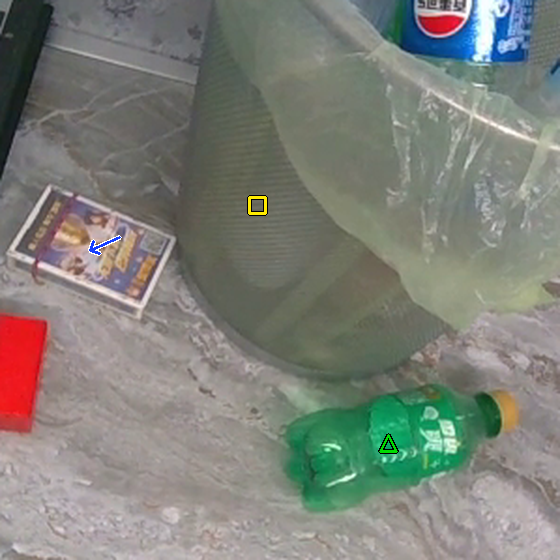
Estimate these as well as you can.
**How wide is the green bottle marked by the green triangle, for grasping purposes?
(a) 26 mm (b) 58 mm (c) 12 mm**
b

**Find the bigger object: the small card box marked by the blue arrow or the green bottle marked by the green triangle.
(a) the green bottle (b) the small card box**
a

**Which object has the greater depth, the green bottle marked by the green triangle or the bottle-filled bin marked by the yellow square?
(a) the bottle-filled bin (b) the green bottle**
b

